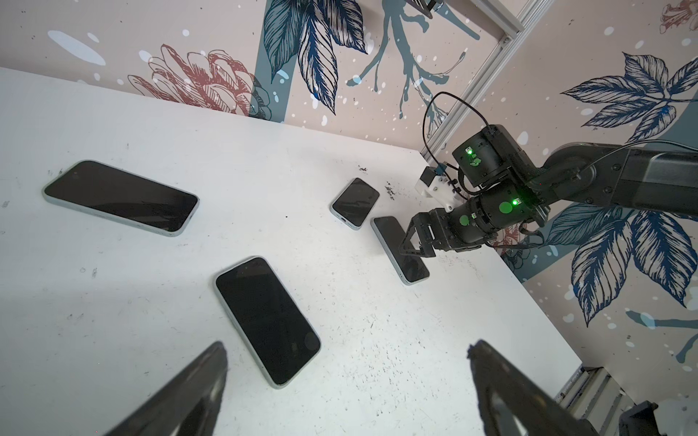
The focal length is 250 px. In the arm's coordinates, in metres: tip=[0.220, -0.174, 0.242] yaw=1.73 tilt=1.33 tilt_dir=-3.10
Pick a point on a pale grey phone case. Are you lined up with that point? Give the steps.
Pale grey phone case: at (163, 232)
Where the gripper would land if lowered vertically: below the picture
Offset right in the picture: about -0.160 m
Offset up in the picture: about 0.186 m
Picture right, in the arm's axes = (cos(yaw), sin(yaw)) = (cos(1.73), sin(1.73)) = (-0.159, 0.987)
Picture up, in the arm's axes = (-sin(yaw), cos(yaw)) = (-0.987, -0.159)
Move = offset right * picture right + offset up * picture up = -0.160 * (-0.159, 0.987) + 0.186 * (-0.987, -0.159) = (-0.158, -0.187) m
Goal = tip + move = (0.220, -0.174) + (-0.158, -0.187) = (0.062, -0.361) m
Distance to move = sqrt((-0.158)^2 + (-0.187)^2) = 0.245 m
Lined up (within 0.02 m)? 0.245 >= 0.02, so no
